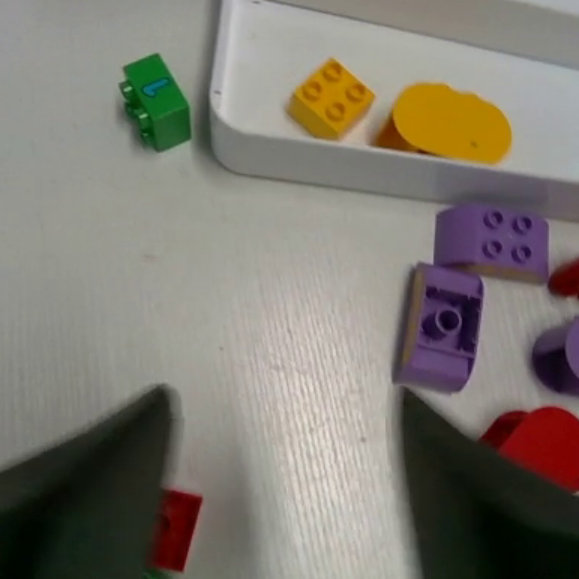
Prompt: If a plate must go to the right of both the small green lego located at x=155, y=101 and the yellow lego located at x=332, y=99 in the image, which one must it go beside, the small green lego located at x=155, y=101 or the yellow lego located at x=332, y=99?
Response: the yellow lego

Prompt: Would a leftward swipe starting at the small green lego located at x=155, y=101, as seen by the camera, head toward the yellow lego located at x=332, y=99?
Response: no

